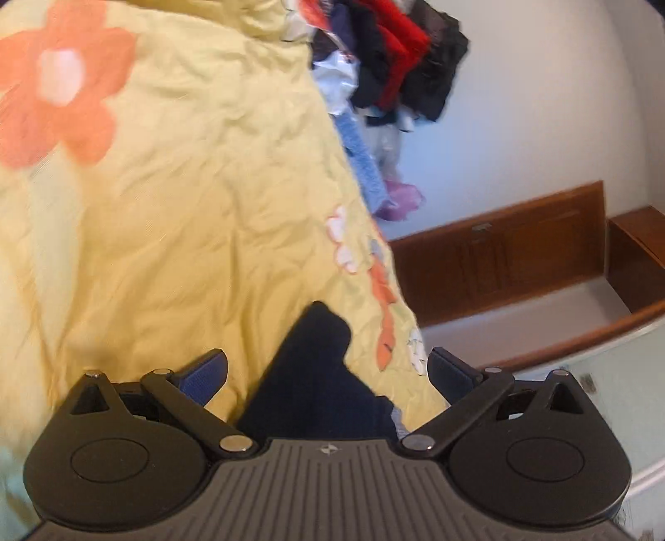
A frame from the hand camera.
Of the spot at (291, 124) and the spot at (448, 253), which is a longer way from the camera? spot at (448, 253)
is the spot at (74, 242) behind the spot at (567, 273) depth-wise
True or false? false
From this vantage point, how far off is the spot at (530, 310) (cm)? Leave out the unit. 227.9
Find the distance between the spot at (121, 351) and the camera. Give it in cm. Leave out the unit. 9.7
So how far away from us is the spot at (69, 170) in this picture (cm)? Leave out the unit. 8.4
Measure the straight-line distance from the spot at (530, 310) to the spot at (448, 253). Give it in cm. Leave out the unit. 95.0
